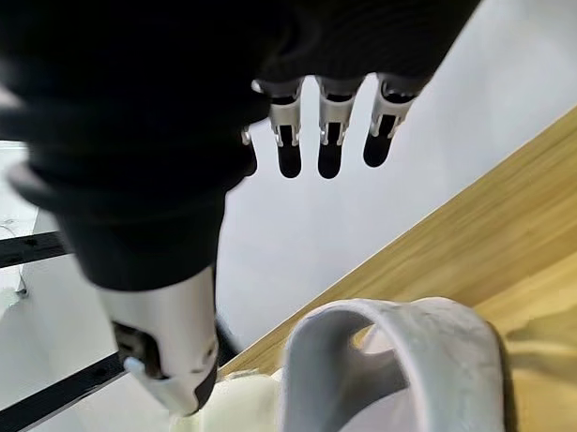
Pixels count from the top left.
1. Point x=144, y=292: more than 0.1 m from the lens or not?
Nope.
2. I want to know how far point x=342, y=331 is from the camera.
0.148 m.
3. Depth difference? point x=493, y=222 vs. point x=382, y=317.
0.079 m.
